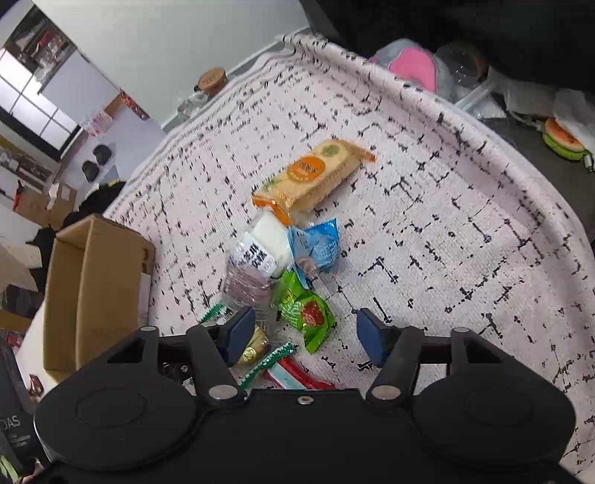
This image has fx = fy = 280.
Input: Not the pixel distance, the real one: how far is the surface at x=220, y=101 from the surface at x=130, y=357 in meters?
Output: 0.397
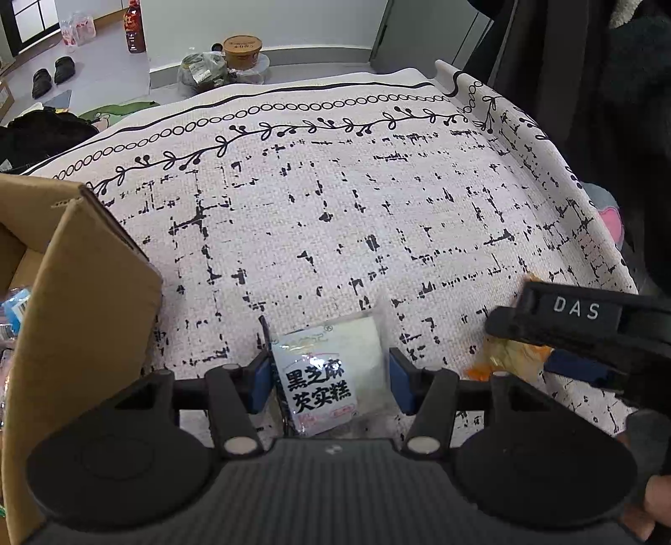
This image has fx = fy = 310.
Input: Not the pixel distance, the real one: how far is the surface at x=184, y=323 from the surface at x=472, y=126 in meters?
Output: 0.300
